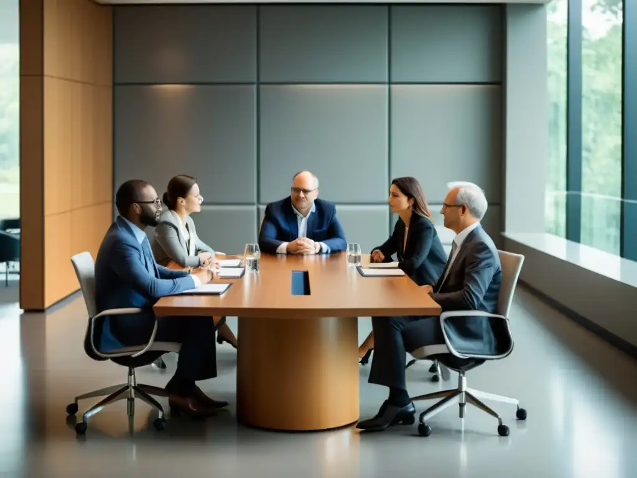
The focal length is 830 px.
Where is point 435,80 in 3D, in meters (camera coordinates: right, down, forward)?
(1.24, -1.68, 8.77)

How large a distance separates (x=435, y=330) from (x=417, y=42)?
17.8 ft

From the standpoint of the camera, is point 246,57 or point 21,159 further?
point 246,57

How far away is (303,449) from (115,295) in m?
1.15

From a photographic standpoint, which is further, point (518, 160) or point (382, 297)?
point (518, 160)

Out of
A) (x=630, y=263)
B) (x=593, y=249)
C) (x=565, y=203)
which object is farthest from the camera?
(x=565, y=203)

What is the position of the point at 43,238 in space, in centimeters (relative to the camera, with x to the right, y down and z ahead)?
(-232, 0, 697)

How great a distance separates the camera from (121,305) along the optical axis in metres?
3.94

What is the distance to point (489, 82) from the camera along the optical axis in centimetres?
884

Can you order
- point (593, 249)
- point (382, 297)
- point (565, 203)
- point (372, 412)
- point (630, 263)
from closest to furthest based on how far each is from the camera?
point (382, 297)
point (372, 412)
point (630, 263)
point (593, 249)
point (565, 203)

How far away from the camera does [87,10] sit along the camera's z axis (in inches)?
315

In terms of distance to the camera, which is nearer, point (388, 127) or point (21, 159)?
point (21, 159)

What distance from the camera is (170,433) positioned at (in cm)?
393

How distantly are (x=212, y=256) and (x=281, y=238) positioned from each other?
0.84 meters

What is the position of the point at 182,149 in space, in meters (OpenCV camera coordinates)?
(-1.45, -0.95, 8.82)

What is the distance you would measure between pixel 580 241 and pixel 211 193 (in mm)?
4138

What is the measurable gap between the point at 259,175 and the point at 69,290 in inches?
92.2

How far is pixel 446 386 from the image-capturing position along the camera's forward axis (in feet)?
15.9

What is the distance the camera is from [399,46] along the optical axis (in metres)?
8.71

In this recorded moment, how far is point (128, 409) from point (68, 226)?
3750mm

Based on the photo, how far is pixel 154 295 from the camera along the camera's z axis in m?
3.77

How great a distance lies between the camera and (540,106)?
880cm

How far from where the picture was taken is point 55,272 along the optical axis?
726 centimetres
